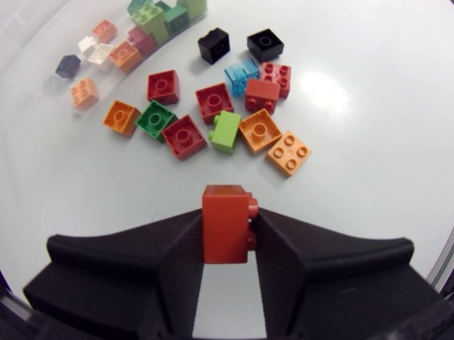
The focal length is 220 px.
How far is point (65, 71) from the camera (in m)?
0.17
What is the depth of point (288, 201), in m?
0.21
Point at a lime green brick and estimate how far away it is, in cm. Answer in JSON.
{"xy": [149, 18], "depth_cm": 20.3}
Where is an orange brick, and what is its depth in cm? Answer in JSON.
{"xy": [290, 152], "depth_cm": 19.9}
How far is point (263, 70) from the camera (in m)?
0.22
